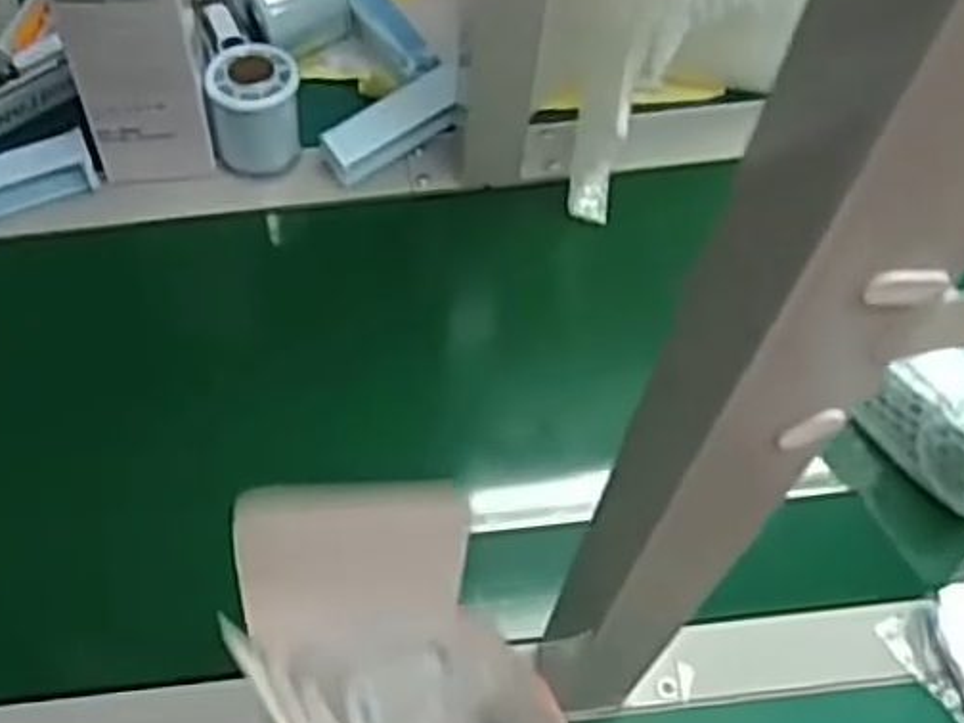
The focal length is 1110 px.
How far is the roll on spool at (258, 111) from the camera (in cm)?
70.4
